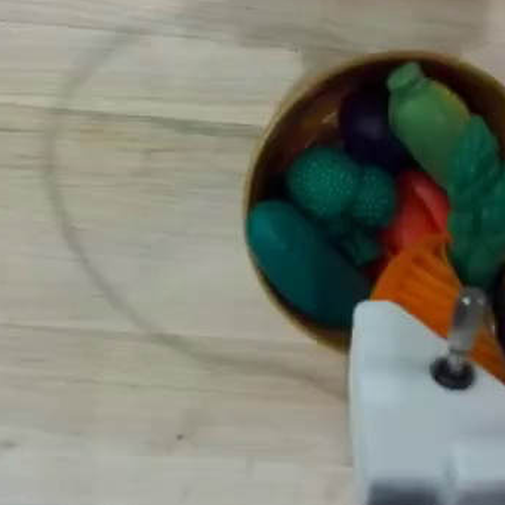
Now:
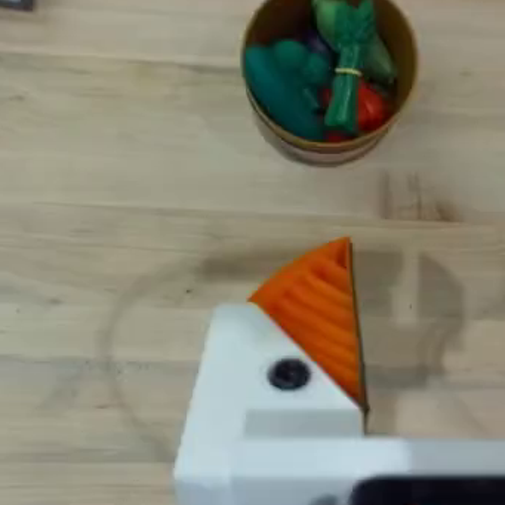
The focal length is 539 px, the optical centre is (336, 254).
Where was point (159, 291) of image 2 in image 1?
[141, 436]
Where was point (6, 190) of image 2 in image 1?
out of view
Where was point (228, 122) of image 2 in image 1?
[231, 209]
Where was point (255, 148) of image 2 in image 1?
hidden
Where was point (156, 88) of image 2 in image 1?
[119, 153]
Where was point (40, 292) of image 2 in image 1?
out of view
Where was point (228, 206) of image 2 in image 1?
[232, 331]
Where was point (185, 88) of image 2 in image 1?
[164, 154]
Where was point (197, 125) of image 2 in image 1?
[184, 213]
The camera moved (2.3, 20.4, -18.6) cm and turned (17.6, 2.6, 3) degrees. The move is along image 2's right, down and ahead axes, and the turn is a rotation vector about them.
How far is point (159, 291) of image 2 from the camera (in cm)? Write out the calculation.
Same point in image 1: (141, 436)
Lens distortion: small
Without the rotation = (141, 436) rotated by (-17.6, -2.6, -3) degrees = (91, 669)
Disparity in y = 669 - 291 = 378 px
Pixels from centre = 669 - 254 = 415 px
Depth = (focal length * move down - pixels from centre * move ahead) / disparity = (539 * 20.4 - 415 * (-18.6)) / 378 = (10995.6 - (-7719)) / 378 = 18714.6 / 378 = 49.5 cm
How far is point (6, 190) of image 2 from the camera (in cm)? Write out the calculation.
Same point in image 1: out of view, so can't triangulate
Depth: about 49.1 cm
